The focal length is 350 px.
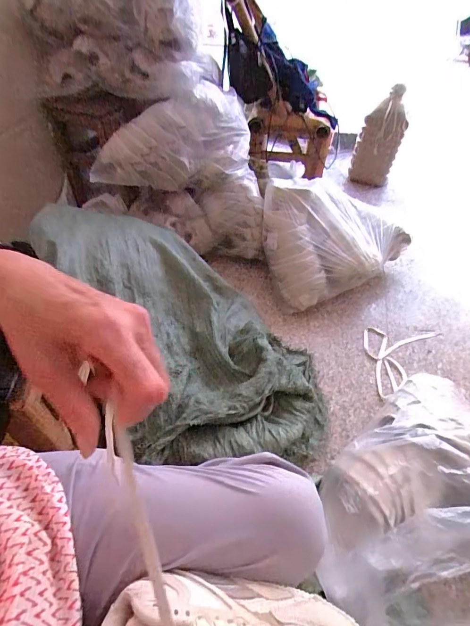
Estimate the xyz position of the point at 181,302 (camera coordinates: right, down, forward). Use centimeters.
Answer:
(-14.5, -2.8, 96.3)

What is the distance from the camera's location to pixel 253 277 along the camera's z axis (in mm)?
1197

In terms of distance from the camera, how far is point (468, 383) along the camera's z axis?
962 millimetres

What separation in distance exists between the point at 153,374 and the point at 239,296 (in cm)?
84.6

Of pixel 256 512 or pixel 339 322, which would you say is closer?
pixel 256 512

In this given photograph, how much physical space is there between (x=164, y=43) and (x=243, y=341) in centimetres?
69.3

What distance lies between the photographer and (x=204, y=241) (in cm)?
115.9

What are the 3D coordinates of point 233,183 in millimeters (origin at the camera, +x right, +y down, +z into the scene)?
(-5, -407, 1113)

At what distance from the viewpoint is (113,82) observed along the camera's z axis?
0.90m

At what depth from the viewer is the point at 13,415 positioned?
43.9cm

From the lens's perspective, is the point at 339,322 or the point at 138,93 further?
the point at 339,322

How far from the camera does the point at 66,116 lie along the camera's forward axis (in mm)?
977

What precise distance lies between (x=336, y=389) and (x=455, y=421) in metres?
0.29

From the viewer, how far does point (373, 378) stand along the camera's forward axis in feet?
3.15

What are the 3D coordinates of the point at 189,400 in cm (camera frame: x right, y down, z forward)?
(-10.0, 19.5, 78.6)

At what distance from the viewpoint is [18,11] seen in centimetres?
81.7

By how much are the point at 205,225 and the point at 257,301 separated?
29.2cm

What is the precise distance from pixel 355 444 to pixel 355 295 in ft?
1.88

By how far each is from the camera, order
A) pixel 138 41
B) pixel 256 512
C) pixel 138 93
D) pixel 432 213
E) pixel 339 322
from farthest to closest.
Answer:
pixel 432 213
pixel 339 322
pixel 138 93
pixel 138 41
pixel 256 512

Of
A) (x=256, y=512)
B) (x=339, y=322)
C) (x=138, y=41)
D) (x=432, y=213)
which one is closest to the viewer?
(x=256, y=512)

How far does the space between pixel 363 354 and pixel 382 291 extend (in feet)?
0.96

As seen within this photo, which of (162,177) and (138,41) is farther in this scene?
(162,177)

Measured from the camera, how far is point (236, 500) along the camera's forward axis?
13.48 inches
